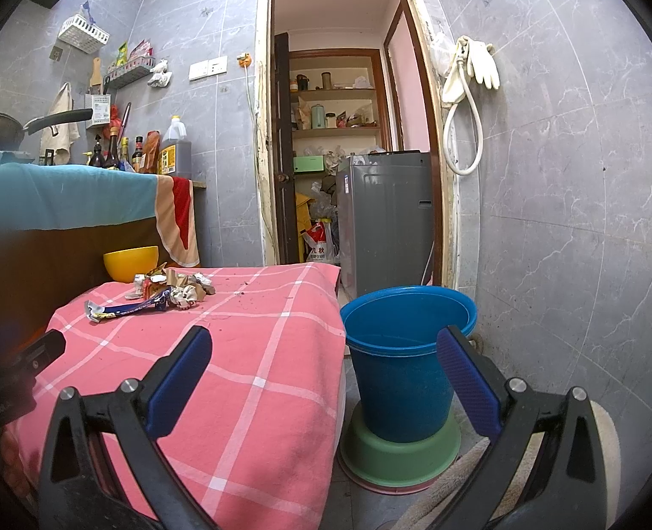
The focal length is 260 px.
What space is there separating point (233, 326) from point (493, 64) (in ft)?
3.32

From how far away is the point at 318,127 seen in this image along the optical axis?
79.10 inches

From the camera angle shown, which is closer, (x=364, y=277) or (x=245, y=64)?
(x=245, y=64)

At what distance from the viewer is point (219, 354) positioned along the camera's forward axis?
0.23m

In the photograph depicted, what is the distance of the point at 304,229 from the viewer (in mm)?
1868

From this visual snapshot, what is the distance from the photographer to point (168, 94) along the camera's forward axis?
0.78 m

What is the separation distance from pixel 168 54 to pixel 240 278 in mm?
1136

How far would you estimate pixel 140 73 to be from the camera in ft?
2.30

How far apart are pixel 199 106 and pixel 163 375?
1078 millimetres

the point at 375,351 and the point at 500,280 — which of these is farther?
the point at 500,280

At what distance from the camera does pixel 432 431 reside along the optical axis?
435 millimetres

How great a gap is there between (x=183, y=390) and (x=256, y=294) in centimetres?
31.2

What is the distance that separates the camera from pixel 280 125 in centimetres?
159.7

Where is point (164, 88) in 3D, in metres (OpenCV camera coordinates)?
(-0.693, -0.748, 0.767)

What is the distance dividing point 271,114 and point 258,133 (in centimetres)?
10.6

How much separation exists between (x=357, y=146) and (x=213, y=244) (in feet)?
5.52

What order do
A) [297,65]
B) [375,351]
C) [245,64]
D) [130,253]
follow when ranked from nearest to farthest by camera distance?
[375,351] → [130,253] → [245,64] → [297,65]

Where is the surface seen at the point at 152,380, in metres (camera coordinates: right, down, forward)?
(-0.056, 0.038, 0.066)

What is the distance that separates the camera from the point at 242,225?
91.8 cm

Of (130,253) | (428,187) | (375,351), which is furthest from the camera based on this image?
(428,187)

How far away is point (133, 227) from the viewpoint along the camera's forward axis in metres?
0.51

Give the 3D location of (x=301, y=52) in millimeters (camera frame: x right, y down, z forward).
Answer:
(-209, -1903, 1772)
